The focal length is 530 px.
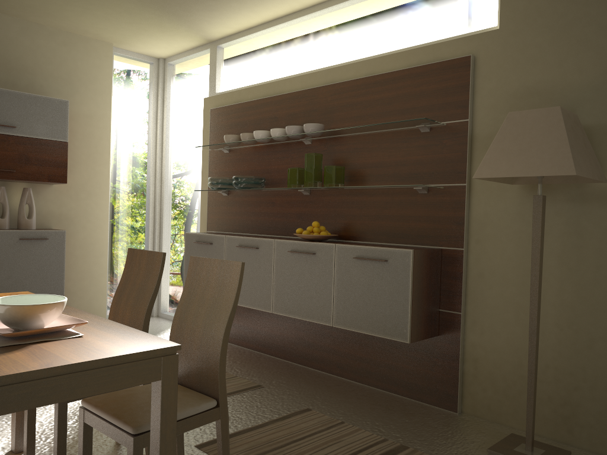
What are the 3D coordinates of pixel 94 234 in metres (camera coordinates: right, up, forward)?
(-2.19, -0.08, 5.52)

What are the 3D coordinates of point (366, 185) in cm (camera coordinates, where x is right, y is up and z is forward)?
(46, 31, 384)

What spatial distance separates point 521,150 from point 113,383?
211 centimetres

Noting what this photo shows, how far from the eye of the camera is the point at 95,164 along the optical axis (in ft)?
18.0

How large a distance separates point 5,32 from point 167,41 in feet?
4.85

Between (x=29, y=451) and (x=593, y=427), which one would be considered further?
(x=593, y=427)

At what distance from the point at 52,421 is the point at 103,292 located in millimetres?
2739

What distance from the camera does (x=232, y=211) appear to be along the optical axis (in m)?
4.94

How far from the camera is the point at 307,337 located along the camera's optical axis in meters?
4.24

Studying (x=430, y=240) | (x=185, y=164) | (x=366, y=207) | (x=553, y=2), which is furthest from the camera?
(x=185, y=164)

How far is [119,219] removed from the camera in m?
5.83

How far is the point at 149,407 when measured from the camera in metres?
1.95

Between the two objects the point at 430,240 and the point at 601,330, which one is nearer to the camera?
the point at 601,330

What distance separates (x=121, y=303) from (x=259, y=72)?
2.96 meters

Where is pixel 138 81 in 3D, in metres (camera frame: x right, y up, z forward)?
(-1.86, 1.65, 5.93)

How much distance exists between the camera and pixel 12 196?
16.2 feet

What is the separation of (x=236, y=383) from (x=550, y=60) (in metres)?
2.90

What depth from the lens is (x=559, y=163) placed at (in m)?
2.43

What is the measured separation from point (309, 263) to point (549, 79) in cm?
191

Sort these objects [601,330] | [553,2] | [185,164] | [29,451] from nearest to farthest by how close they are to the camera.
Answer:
[29,451] → [601,330] → [553,2] → [185,164]

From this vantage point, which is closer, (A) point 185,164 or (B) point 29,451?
(B) point 29,451

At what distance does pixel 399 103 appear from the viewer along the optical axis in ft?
12.0

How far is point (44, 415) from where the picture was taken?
3.09 m
